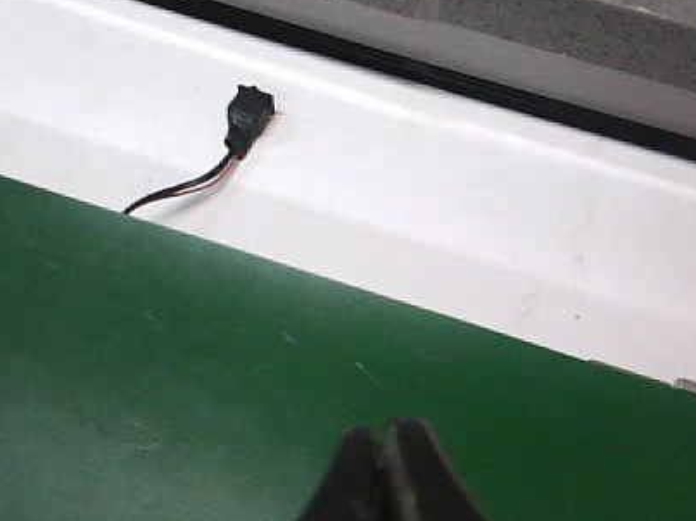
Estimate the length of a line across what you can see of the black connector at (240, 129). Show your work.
Actual size ≈ 3.8 cm
Opposite edges: (230, 151), (260, 91)
Apparent size = √((260 - 230)² + (151 - 91)²) = 67 px
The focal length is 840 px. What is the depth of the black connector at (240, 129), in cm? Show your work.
Depth = focal length · actual size / apparent size = 840 · 3.8 / 67 = 47.6 cm
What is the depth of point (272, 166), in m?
0.448
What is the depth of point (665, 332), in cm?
40.7
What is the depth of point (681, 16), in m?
0.385
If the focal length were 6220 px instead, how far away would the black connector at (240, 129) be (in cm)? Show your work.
Depth = focal length · actual size / apparent size = 6220 · 3.8 / 67 = 352.8 cm
